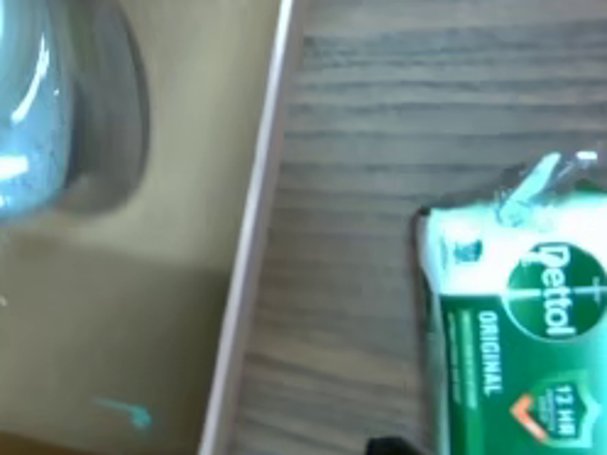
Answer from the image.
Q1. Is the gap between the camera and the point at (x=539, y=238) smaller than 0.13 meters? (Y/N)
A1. N

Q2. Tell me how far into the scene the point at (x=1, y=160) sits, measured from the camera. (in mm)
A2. That's 165 millimeters.

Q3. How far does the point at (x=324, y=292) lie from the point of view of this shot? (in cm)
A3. The depth is 27 centimeters.

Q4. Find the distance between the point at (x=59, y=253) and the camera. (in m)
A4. It's roughly 0.27 meters from the lens.

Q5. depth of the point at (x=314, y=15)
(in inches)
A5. Around 10 inches.

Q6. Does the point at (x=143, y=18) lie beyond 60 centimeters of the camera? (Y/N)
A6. N

